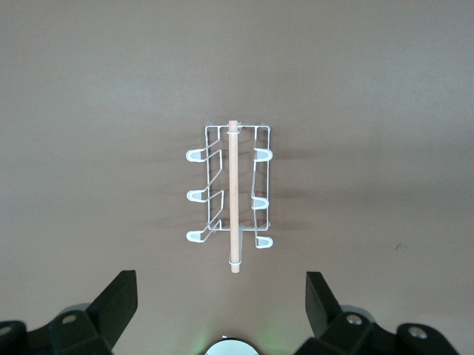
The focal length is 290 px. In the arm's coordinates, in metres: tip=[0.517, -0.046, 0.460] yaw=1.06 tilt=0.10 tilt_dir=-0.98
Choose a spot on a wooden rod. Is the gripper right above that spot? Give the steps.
Wooden rod: at (232, 123)
Going straight down, the gripper lands at: (244, 171)
Gap right in the picture ≈ -0.010 m
Gap up in the picture ≈ 0.098 m
Picture right, in the arm's axes = (cos(yaw), sin(yaw)) = (cos(1.06), sin(1.06)) = (0.489, 0.872)
Picture up, in the arm's axes = (-sin(yaw), cos(yaw)) = (-0.872, 0.489)
Move = gap right * picture right + gap up * picture up = -0.010 * (0.489, 0.872) + 0.098 * (-0.872, 0.489) = (-0.090, 0.039) m
Goal = tip + move = (0.517, -0.046) + (-0.090, 0.039) = (0.427, -0.007) m
Length of the move = sqrt((-0.090)^2 + 0.039^2) = 0.098 m
Lined up (within 0.02 m)? 0.098 >= 0.02, so no
